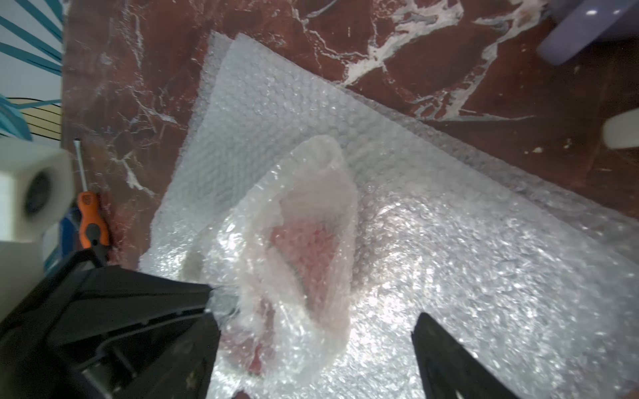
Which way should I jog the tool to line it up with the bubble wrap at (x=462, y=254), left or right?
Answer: Right
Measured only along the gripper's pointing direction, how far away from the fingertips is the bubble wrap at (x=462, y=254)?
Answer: Around 7.4 cm
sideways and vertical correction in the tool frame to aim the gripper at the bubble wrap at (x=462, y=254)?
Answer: Right: 11.4 cm and down: 2.6 cm
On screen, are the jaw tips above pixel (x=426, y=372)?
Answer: Yes
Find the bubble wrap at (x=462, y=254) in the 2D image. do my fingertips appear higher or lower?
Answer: Lower
